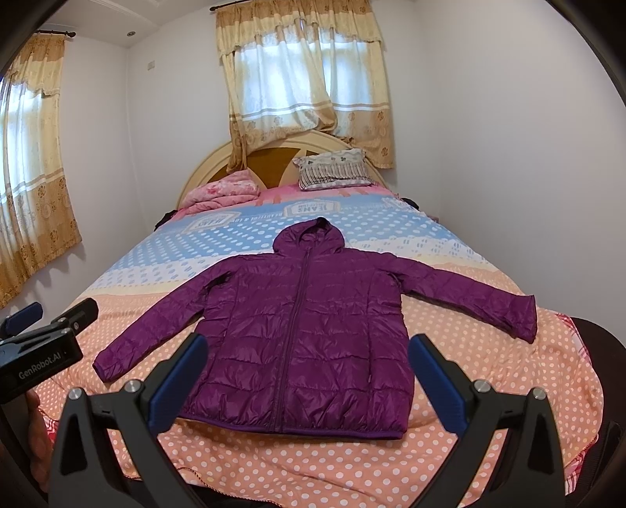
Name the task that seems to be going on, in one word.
folding

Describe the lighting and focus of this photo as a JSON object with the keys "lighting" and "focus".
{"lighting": "bright", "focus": "mostly sharp"}

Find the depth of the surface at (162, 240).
1.131 m

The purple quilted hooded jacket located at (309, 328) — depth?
0.420 m

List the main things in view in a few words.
jacket, bed, bedding, pillow, headboard, curtains, windows, gripper

